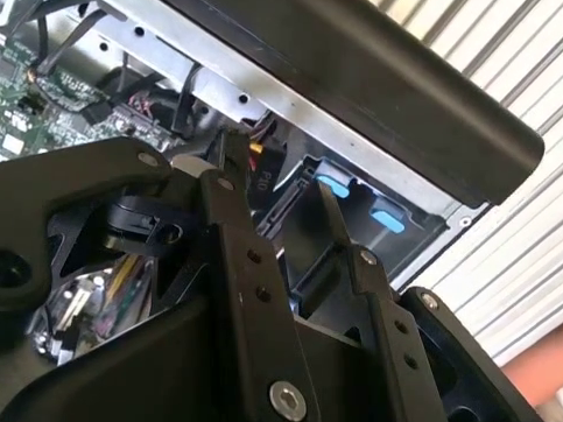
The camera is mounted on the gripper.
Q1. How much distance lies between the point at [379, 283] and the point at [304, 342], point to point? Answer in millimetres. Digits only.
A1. 34

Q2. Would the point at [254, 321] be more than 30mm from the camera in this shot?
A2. yes

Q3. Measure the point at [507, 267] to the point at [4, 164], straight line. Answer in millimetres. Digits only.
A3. 430

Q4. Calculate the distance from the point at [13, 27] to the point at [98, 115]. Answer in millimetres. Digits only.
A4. 130

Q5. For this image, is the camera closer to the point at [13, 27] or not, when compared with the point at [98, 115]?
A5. yes

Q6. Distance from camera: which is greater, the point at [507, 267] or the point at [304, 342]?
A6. point at [507, 267]

